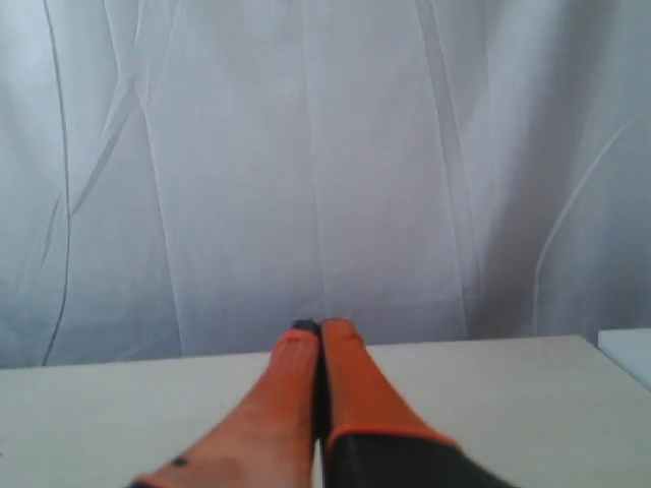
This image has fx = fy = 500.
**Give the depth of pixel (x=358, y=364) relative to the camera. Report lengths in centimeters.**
9.4 cm

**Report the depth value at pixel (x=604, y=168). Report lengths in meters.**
0.743 m

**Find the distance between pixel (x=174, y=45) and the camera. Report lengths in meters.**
0.721 m

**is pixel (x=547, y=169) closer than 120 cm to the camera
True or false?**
true

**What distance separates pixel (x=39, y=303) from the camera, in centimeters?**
82.1 cm

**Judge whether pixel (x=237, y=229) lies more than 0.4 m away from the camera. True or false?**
true

